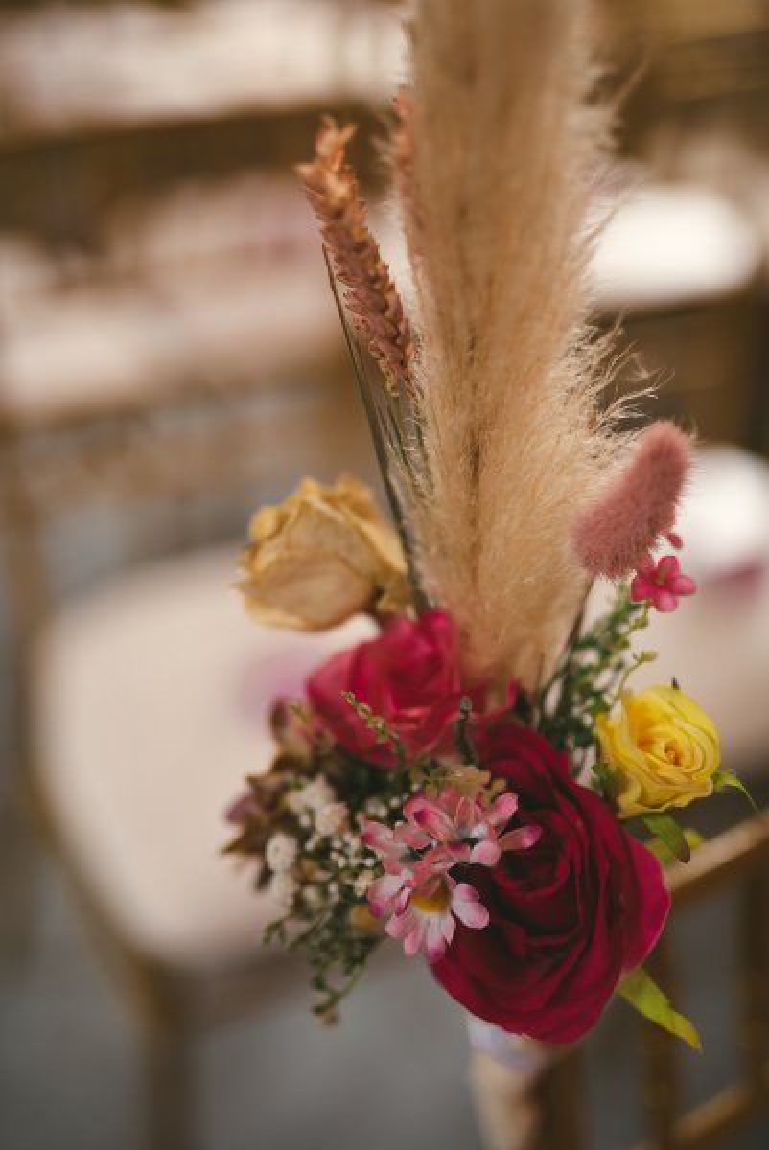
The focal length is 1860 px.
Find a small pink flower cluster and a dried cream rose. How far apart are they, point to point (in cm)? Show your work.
Small pink flower cluster: at (432, 865), depth ≈ 49.6 cm
Dried cream rose: at (323, 558), depth ≈ 55.4 cm
Difference across the image ≈ 8.8 cm
Depth difference = 55.4 - 49.6 = 5.8 cm
Total distance = sqrt(difference across the image^2 + depth difference^2) = sqrt(8.8^2 + 5.8^2) = 10.5 cm
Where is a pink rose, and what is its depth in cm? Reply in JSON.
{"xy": [394, 689], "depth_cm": 53.9}
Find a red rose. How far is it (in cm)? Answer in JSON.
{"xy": [555, 901], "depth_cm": 50.7}
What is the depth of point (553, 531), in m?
0.50
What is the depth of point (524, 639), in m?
0.53
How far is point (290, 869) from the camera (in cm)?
55.7
